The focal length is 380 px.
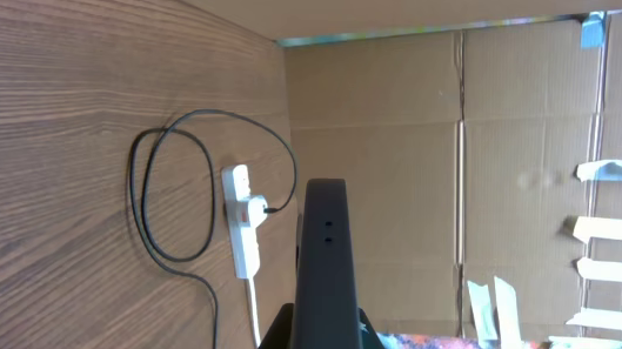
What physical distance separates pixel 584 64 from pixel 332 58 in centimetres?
58.2

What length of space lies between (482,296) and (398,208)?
13.10 inches

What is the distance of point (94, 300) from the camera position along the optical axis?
1.280ft

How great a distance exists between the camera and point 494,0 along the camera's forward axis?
674mm

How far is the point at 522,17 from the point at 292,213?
2.305 feet

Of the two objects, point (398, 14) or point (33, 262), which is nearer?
point (33, 262)

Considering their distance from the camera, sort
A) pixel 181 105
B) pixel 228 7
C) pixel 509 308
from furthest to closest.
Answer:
pixel 509 308 → pixel 228 7 → pixel 181 105

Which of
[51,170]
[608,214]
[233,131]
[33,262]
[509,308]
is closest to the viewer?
[33,262]

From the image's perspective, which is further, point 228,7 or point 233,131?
point 233,131

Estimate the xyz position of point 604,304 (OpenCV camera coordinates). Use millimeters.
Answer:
(754, 335, 924)

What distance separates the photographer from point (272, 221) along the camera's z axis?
0.87 m

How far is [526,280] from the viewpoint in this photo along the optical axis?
0.96 meters

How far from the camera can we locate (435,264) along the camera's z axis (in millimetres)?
1004

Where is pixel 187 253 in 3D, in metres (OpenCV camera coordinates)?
(-0.177, 0.113, 0.552)

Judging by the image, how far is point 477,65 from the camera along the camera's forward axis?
0.89 meters

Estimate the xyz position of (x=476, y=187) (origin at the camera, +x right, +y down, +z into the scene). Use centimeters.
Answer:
(41.8, 3.3, 94.2)

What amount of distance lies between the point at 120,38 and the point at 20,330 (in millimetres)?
310

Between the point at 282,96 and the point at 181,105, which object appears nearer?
the point at 181,105

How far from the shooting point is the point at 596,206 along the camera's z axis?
0.89 m

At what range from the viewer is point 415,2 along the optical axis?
664mm

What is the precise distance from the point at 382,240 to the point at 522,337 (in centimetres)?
46.6

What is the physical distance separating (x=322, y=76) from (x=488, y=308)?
29.82 inches

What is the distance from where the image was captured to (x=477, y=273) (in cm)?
98.3
